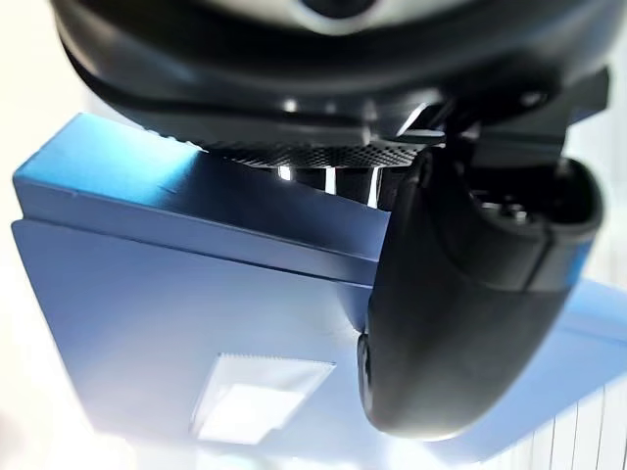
camera distance the white label near 260,397 minus the folder near 148,295 (millimetres): 52
proximity winner pixel 245,286 vs pixel 85,399: pixel 245,286
depth at pixel 240,192 (millimetres): 82
pixel 107,264/pixel 104,379 closer to camera: pixel 107,264
farther of pixel 390,344 and pixel 317,294: pixel 317,294
pixel 245,286 to the white label near 260,397 straight line (millimetres): 82
